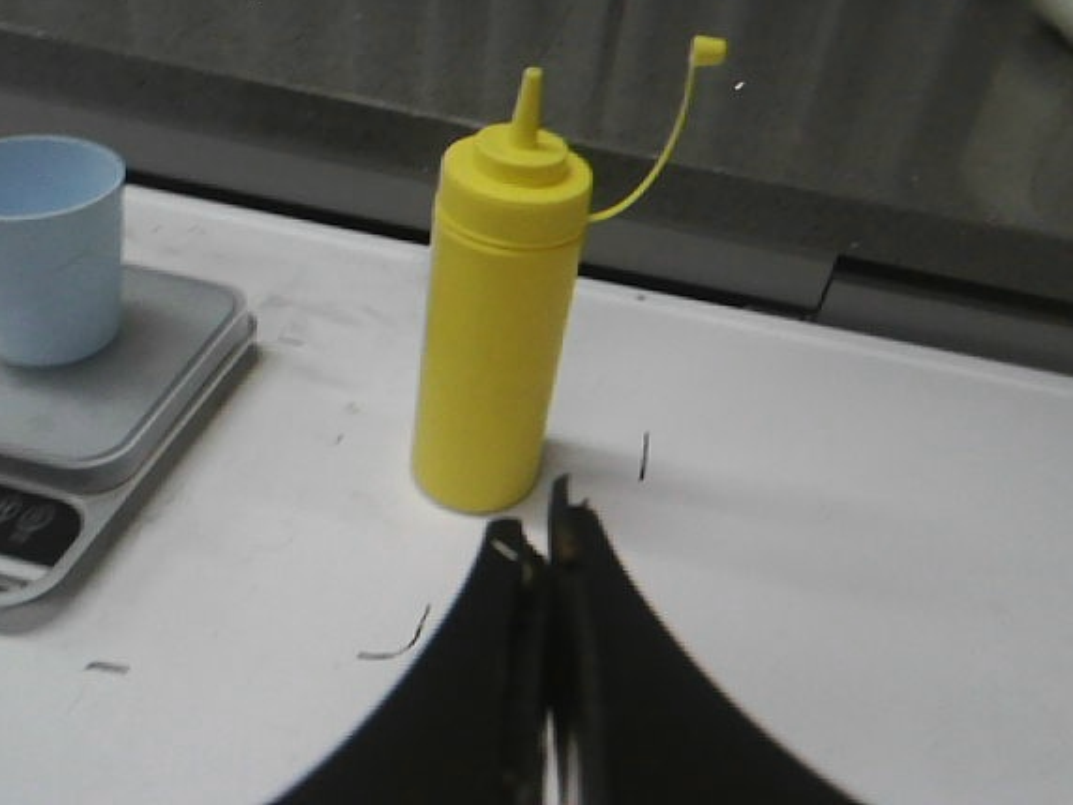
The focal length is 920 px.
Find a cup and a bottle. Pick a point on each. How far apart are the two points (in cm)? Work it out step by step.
Cup: at (36, 248), depth ~ 37.8 cm
Bottle: at (490, 316), depth ~ 37.1 cm
Gap in the image plane ~ 18.6 cm
Depth gap = 37.8 - 37.1 = 0.7 cm
Distance = sqrt(gap in the image plane**2 + depth gap**2) = sqrt(18.6**2 + 0.7**2) = 18.6 cm
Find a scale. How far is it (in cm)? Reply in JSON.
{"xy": [85, 421], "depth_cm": 40.1}
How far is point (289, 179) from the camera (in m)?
0.63
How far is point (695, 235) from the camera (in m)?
0.60
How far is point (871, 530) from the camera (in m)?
0.47
